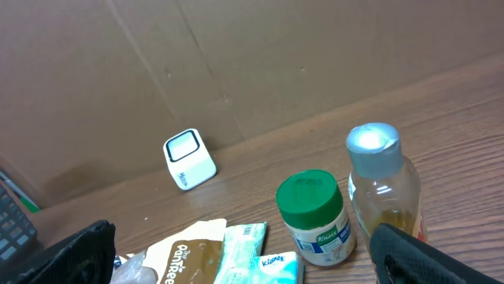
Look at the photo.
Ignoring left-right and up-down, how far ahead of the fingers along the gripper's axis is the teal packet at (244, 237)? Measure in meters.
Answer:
The teal packet at (244, 237) is 0.171 m ahead.
